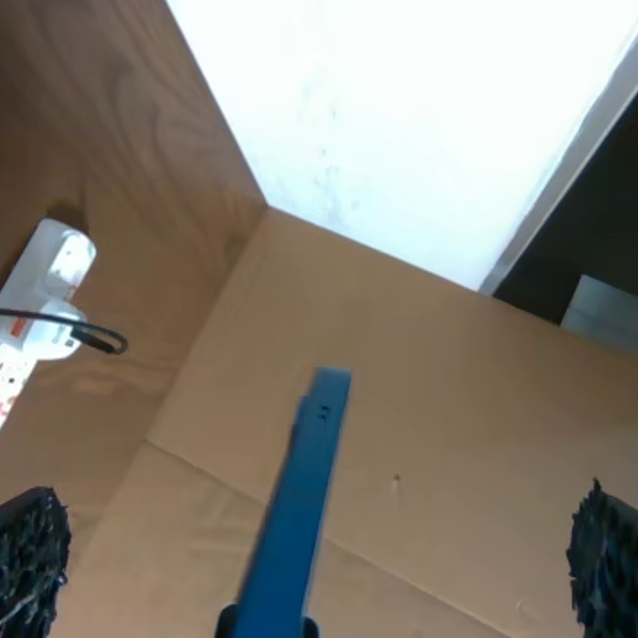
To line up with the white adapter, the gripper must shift left.
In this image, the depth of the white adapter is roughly 437 mm.
